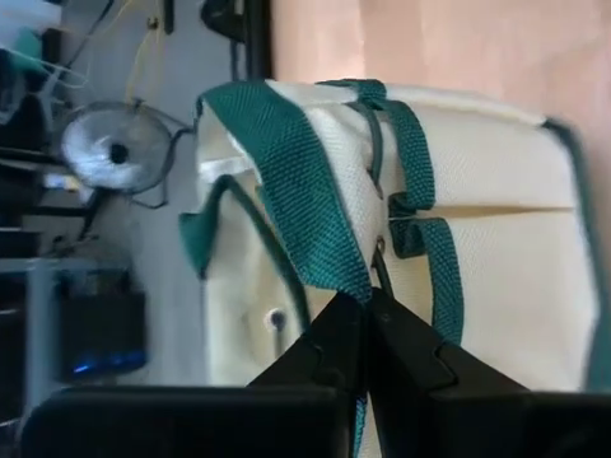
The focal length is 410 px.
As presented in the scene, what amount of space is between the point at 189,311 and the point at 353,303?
7.214 feet

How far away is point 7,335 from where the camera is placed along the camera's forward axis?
7.268ft

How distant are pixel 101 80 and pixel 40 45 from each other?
1238mm

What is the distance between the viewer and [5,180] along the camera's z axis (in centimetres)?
308.6

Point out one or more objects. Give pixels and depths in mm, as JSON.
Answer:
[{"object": "green strap", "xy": [304, 191], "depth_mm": 107}]

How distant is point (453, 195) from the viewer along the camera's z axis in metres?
0.123

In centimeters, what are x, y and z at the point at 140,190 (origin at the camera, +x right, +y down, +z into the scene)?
(-88.6, -20.9, 224.8)

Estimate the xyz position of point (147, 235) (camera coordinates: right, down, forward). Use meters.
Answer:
(-0.974, 0.044, 2.570)

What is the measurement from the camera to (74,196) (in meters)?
3.226

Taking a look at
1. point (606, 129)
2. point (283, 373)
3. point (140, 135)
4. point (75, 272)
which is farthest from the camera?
point (75, 272)

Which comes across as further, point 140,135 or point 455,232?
point 140,135

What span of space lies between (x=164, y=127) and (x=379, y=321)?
2.248 m

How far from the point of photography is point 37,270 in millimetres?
2425

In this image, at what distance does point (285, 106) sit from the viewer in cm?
11.8

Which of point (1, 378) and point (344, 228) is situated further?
point (1, 378)

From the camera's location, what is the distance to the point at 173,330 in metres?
2.269

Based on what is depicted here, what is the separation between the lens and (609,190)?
186 millimetres

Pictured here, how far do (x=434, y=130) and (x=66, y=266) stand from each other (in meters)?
2.901
